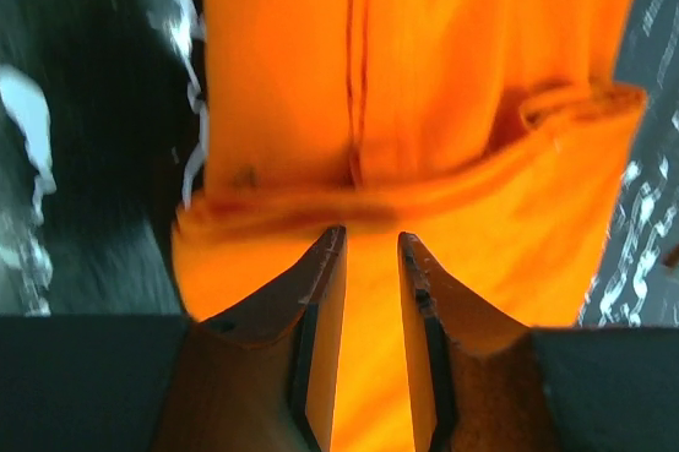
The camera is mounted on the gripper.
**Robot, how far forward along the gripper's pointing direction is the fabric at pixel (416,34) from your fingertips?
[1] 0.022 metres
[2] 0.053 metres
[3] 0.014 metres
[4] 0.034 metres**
[2]

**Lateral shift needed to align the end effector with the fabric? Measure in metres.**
0.014 metres right.

